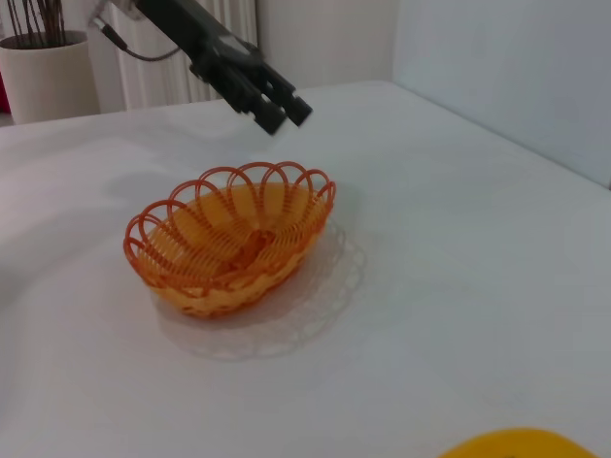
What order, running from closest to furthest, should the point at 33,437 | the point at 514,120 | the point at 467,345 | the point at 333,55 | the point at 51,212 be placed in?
the point at 33,437 → the point at 467,345 → the point at 51,212 → the point at 514,120 → the point at 333,55

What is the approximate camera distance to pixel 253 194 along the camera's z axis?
0.465 m

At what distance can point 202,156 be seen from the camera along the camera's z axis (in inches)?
24.10

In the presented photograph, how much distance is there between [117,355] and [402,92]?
1.895ft

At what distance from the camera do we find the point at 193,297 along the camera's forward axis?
1.179 ft

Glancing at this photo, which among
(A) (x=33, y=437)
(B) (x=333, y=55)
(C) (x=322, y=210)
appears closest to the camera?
(A) (x=33, y=437)

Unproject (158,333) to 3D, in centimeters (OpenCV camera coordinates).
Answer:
(-9.0, 6.4, 36.5)

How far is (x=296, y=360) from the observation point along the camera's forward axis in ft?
1.120

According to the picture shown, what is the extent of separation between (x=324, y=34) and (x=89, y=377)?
104.3cm

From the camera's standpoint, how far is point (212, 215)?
1.497 feet

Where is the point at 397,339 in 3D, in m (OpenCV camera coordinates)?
(0.056, 0.067, 0.357)

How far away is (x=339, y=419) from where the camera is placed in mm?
303

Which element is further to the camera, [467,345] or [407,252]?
[407,252]

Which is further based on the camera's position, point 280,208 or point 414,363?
point 280,208

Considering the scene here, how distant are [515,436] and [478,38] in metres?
0.522

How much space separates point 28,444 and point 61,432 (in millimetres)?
16

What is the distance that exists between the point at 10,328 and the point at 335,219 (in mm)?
250

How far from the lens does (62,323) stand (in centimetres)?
37.6

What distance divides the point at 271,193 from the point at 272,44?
4.176 feet

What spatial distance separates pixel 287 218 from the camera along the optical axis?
0.456m

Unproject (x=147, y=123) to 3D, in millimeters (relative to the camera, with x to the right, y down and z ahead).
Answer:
(-187, -125, 702)

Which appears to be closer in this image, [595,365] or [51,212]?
[595,365]

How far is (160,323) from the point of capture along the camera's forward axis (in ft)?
1.224
